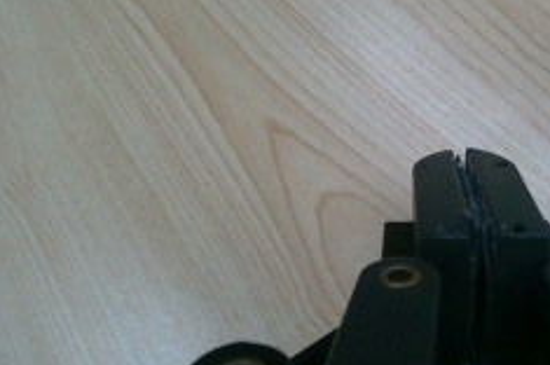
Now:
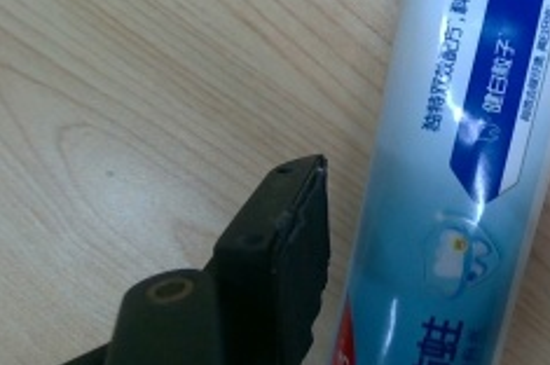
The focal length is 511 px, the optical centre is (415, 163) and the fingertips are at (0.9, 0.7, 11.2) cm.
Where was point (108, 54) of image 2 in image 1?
[391, 135]
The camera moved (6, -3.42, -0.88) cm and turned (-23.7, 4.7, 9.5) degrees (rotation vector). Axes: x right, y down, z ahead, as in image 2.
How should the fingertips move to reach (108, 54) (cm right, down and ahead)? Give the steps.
Match in image 1: (391, 135)
Lens distortion: small
Without the rotation = (391, 135) rotated by (23.7, -4.7, -9.5) degrees = (319, -87)
Disparity in x = 319 - 108 = 211 px
Pixels from centre = 319 - 415 = -96 px
Depth = (focal length * move right - pixels from centre * move ahead) / disparity = (511 * 6 - (-96) * (-0.88)) / 211 = (3066 - 84.48) / 211 = 2981.52 / 211 = 14.1 cm
Right of the camera = (x - centre x) * depth / focal length = (108 - 415) * 14.1 / 511 = -8.5 cm
Down from the camera = (y - centre y) * depth / focal length = (54 - 163) * 14.1 / 511 = -3.0 cm
Offset = (right, down, depth) - fingertips = (-8.5, -3.0, 14.1) - (0.9, 0.7, 11.2) = (-9.4, -3.7, 2.9) cm
Between the fingers? no
